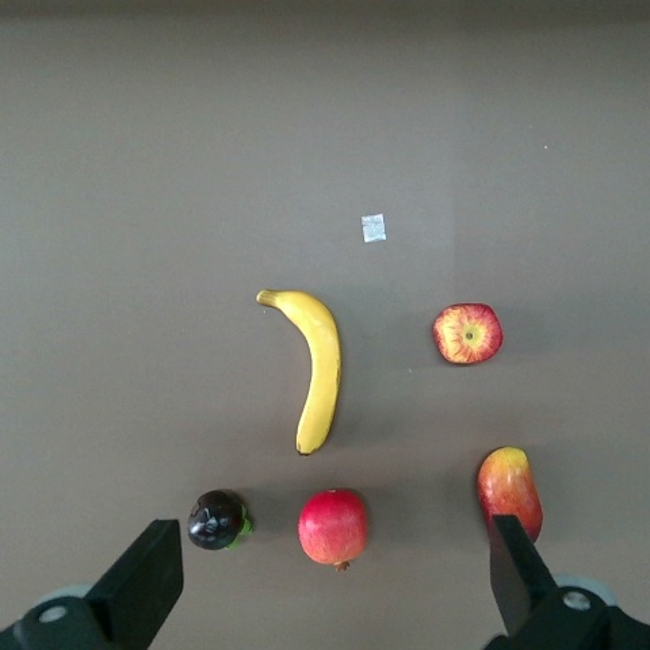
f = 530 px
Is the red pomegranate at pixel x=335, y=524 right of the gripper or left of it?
Left, as far as I can tell.
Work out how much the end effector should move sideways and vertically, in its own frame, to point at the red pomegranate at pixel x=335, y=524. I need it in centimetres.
It's 3.0 centimetres left and 17.7 centimetres down in the gripper's frame.
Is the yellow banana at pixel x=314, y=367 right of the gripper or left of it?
Left, as far as I can tell.
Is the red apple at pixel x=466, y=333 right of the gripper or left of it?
Right, as far as I can tell.
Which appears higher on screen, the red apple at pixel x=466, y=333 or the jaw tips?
The red apple at pixel x=466, y=333 is higher in the photo.
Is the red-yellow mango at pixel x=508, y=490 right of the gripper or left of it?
Right, as far as I can tell.
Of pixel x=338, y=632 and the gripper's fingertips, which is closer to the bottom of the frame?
Pixel x=338, y=632 is closer to the bottom edge than the gripper's fingertips.
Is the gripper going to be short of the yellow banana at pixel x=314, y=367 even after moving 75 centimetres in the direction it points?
No
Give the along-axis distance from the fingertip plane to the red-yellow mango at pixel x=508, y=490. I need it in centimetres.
Approximately 38.6 centimetres.
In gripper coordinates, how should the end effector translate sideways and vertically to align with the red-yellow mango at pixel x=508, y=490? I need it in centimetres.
Go 15.5 centimetres right and 14.4 centimetres down.
